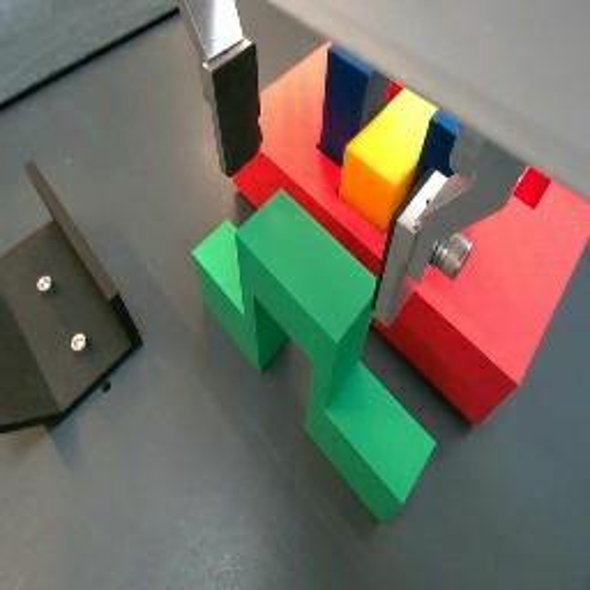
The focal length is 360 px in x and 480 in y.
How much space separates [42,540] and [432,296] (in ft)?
0.792

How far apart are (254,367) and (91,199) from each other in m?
0.187

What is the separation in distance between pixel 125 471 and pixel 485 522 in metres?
0.212

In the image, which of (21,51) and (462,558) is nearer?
(462,558)

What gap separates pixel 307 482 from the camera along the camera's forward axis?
213 millimetres

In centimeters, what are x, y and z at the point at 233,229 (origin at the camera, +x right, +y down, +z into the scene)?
(-3.6, -3.2, 23.7)

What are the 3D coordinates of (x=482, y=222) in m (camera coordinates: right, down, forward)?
(0.125, -0.035, 0.229)

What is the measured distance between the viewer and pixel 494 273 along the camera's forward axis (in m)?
0.212

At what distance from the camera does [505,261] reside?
216 mm

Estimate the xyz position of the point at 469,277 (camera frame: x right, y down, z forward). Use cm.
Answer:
(10.6, -0.8, 21.0)

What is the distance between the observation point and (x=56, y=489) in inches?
8.24

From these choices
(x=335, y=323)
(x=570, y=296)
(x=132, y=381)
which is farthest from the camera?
(x=570, y=296)

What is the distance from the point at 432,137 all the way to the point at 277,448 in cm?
16.1

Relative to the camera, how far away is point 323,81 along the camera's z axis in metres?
0.291

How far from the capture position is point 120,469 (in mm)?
215

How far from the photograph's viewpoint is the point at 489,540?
0.202 metres

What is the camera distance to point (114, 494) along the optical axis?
0.209m

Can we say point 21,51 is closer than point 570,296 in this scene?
No

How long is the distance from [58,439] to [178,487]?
0.081 meters

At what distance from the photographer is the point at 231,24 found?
0.138m

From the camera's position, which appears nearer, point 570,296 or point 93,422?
point 93,422

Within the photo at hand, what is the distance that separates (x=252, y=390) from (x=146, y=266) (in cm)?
11.5

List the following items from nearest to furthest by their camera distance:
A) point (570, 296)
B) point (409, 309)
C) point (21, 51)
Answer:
point (409, 309), point (570, 296), point (21, 51)
